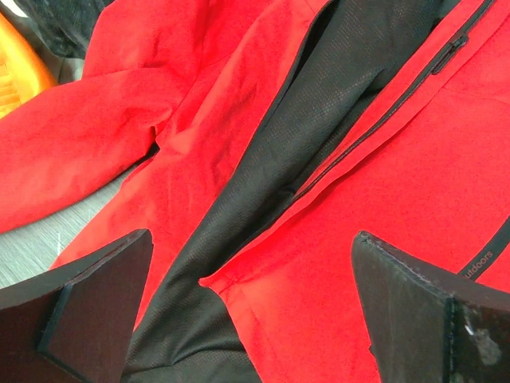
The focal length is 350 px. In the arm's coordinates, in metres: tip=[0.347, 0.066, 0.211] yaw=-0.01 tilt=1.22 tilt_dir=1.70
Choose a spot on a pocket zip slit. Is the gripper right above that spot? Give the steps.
Pocket zip slit: at (508, 227)
Where the gripper would land: (317, 273)
Error right in the image ≈ 0.146 m
Error up in the image ≈ 0.026 m
Image right, in the arm's axes = (cos(yaw), sin(yaw)) = (cos(-0.01), sin(-0.01)) = (1.000, -0.010)
Image up, in the arm's axes = (-sin(yaw), cos(yaw)) = (0.010, 1.000)
Move = error right × image right + error up × image up = 0.146 × (1.000, -0.010) + 0.026 × (0.010, 1.000) = (0.146, 0.025) m
Goal = tip + move = (0.347, 0.066) + (0.146, 0.025) = (0.493, 0.091) m
Length of the move = √(0.146² + 0.025²) = 0.148 m
Lined up (within 0.02 m)? 0.148 ≥ 0.02, so no
